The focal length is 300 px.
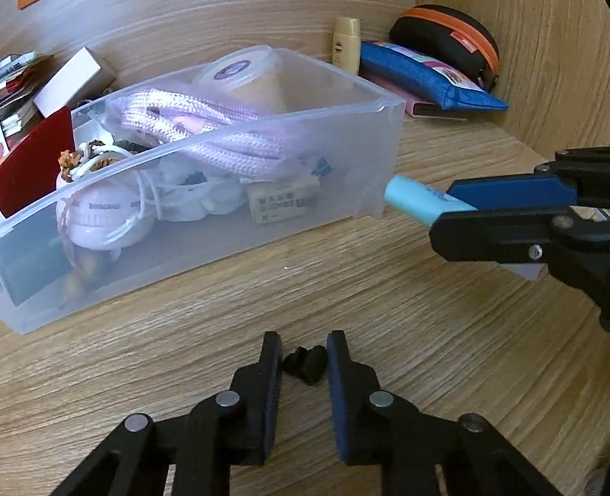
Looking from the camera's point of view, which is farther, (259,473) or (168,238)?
(168,238)

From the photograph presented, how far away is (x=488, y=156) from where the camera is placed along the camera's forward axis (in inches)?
9.99

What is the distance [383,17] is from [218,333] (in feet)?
1.50

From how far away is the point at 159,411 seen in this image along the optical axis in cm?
10.6

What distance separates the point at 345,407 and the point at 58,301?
0.510ft

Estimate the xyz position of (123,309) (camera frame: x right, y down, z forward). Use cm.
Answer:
(-9.9, 3.2, 14.1)

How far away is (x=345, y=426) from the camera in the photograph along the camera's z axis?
0.07 metres

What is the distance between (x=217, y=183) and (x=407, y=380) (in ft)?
0.39

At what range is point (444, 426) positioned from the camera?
0.07m

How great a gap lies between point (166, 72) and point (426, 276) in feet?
1.11

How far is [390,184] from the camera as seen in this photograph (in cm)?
11.8

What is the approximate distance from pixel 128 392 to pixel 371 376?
0.11m

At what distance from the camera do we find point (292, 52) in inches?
8.42

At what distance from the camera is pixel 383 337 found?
0.431 ft

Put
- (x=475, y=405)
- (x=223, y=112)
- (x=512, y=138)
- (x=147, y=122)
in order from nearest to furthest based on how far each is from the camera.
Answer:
1. (x=475, y=405)
2. (x=147, y=122)
3. (x=223, y=112)
4. (x=512, y=138)

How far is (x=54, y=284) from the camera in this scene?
4.56 inches

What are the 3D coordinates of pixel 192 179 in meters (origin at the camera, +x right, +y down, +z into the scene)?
(-0.047, -0.029, 0.119)

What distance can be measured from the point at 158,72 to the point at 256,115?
0.21 meters

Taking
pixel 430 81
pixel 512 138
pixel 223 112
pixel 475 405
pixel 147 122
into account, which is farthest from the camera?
pixel 512 138

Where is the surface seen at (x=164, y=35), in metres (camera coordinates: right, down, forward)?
(-0.156, -0.240, 0.252)

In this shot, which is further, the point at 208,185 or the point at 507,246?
the point at 208,185

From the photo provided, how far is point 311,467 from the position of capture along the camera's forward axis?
9.3 cm

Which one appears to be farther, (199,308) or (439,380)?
(199,308)
